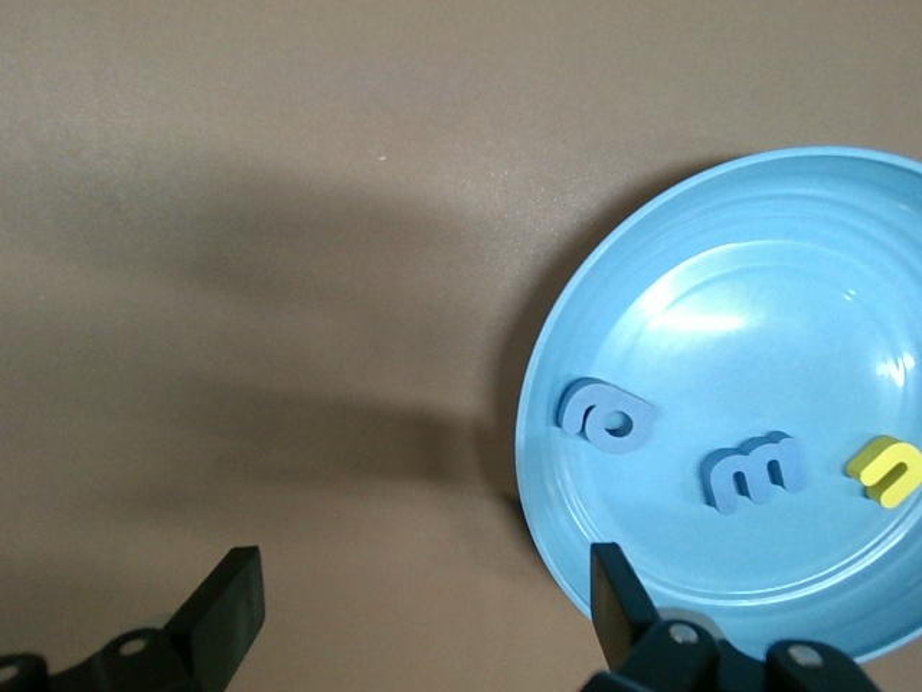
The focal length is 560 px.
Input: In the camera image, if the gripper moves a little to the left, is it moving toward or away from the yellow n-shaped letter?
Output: away from
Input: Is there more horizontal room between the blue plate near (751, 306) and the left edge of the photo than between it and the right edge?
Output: yes
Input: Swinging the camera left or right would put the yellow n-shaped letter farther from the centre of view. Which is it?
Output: left
